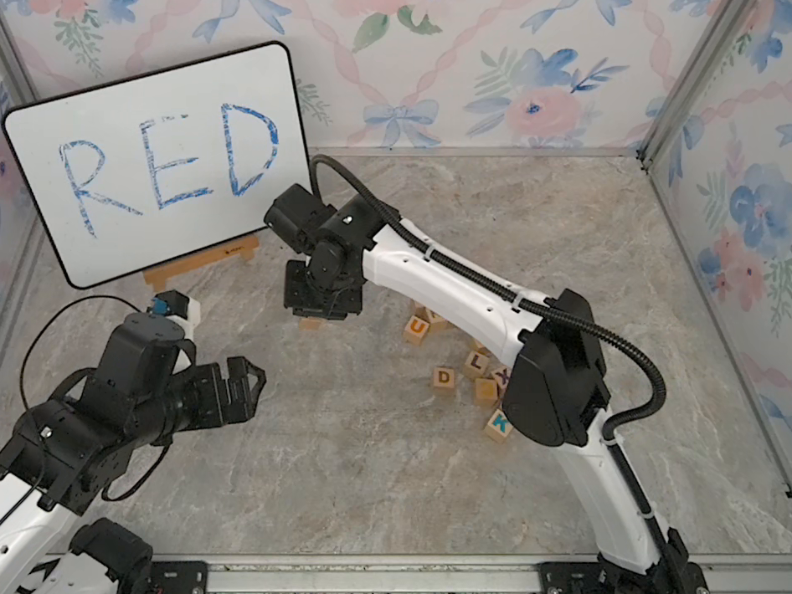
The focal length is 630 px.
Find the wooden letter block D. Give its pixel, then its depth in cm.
(443, 376), 91.5 cm
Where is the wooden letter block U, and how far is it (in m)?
(415, 330), 0.964 m
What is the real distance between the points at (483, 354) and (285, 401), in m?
0.305
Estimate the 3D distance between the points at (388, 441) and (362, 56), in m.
0.643
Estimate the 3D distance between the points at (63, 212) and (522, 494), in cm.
75.2
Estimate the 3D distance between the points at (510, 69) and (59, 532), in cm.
99.2
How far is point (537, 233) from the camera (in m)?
1.121
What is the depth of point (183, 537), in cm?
80.5
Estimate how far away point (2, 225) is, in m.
1.098
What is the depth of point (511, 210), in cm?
115.2
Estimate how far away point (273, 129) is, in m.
0.993
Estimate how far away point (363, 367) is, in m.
0.954
